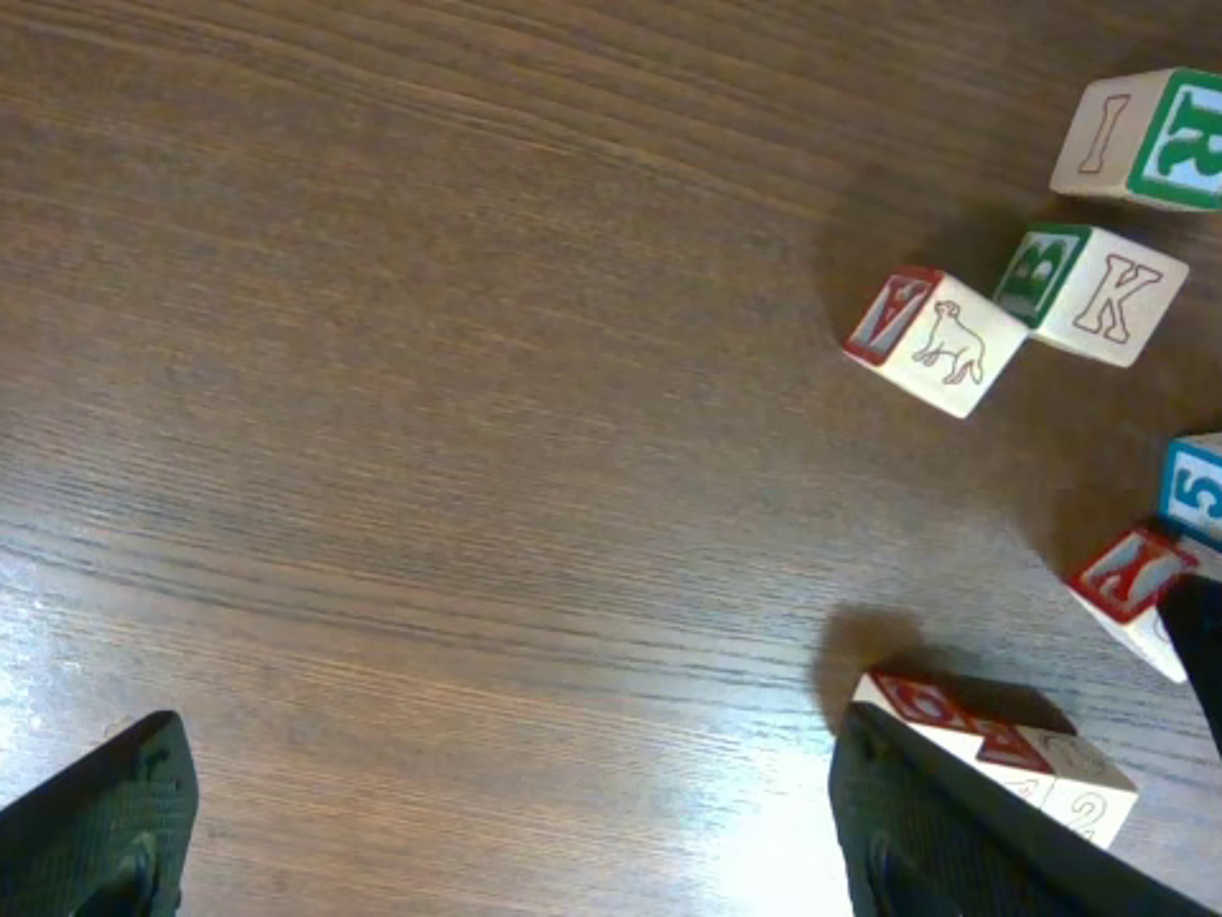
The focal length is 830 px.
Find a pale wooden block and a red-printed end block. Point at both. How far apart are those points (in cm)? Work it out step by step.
Pale wooden block: pixel (938, 340), depth ≈ 22.2 cm
Red-printed end block: pixel (899, 304), depth ≈ 23.2 cm
Gap in the image plane ≈ 1.3 cm
Depth gap = 23.2 - 22.2 = 1.0 cm
Total distance = sqrt(gap in the image plane^2 + depth gap^2) = sqrt(1.3^2 + 1.0^2) = 1.6 cm
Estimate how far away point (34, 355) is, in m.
0.247
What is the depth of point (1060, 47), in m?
0.228
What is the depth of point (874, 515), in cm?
27.1
